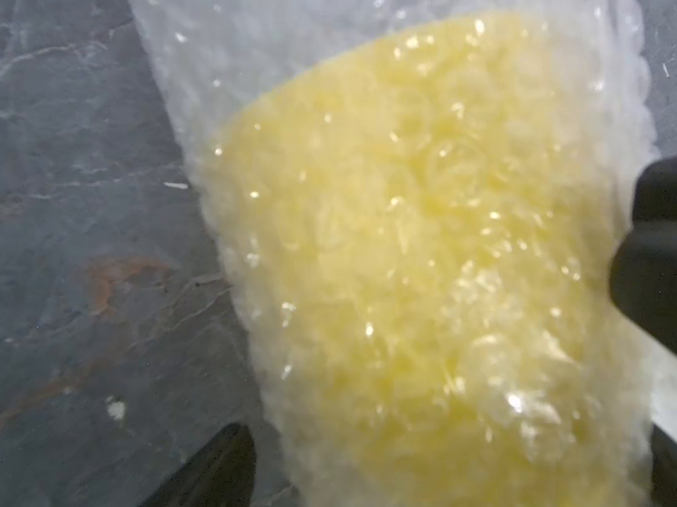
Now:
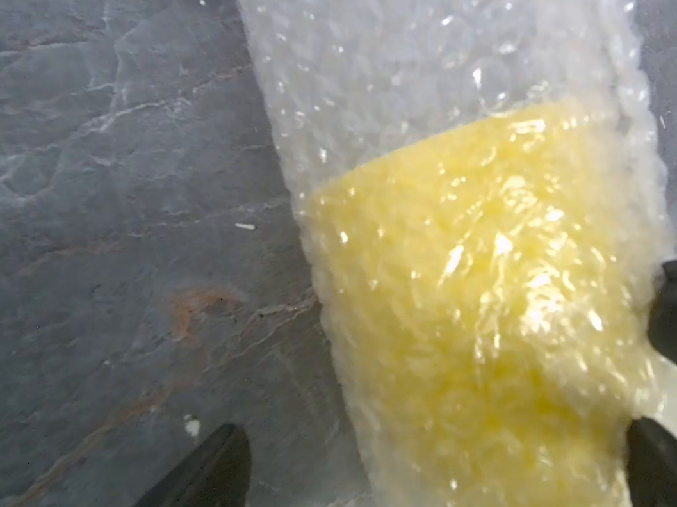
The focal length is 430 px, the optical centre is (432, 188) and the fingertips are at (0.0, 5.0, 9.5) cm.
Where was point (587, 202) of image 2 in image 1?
[555, 127]
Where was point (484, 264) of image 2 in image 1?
[429, 204]
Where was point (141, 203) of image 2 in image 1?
[48, 160]
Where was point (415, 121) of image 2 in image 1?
[332, 35]
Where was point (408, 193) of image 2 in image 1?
[329, 119]
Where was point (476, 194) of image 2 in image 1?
[415, 115]
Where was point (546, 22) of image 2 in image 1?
out of view
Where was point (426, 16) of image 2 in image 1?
out of view
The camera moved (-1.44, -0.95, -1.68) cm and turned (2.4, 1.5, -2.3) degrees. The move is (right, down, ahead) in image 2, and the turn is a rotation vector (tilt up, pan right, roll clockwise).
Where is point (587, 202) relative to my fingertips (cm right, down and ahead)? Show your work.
In image 1: (555, 127)
Lens distortion: small
With the camera's turn undone = (555, 127) rotated by (-2.4, -1.5, 2.3) degrees = (544, 150)
Parallax in y = 150 - 202 = -52 px
Pixels from centre = 150 - 188 = -38 px
Depth = (focal length * move down - pixels from centre * move ahead) / parallax = (430 * (-0.95) - (-38) * (-1.68)) / (-52) = (-408.5 - 63.84) / (-52) = -472.34 / (-52) = 9.1 cm
Right of the camera = (x - centre x) * depth / focal length = (587 - 432) * 9.1 / 430 = 3.3 cm
Down from the camera = (y - centre y) * depth / focal length = (202 - 188) * 9.1 / 430 = 0.3 cm
From the fingertips = (right, down, depth) - fingertips = (3.3, 0.3, 9.1) - (0.0, 5.0, 9.5) = (3.3, -4.7, -0.4) cm
Between the fingers? no
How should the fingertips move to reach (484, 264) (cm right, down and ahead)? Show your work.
In image 1: (429, 204)
Lens distortion: small
With the camera's turn undone = (429, 204) rotated by (-2.4, -1.5, 2.3) degrees = (417, 222)
Parallax in x = 417 - 484 = -67 px
Pixels from centre = 417 - 432 = -15 px
Depth = (focal length * move right - pixels from centre * move ahead) / parallax = (430 * (-1.44) - (-15) * (-1.68)) / (-67) = (-619.2 - 25.2) / (-67) = -644.4 / (-67) = 9.6 cm
Right of the camera = (x - centre x) * depth / focal length = (484 - 432) * 9.6 / 430 = 1.2 cm
Down from the camera = (y - centre y) * depth / focal length = (264 - 188) * 9.6 / 430 = 1.7 cm
From the fingertips = (right, down, depth) - fingertips = (1.2, 1.7, 9.6) - (0.0, 5.0, 9.5) = (1.2, -3.3, 0.1) cm
Between the fingers? no
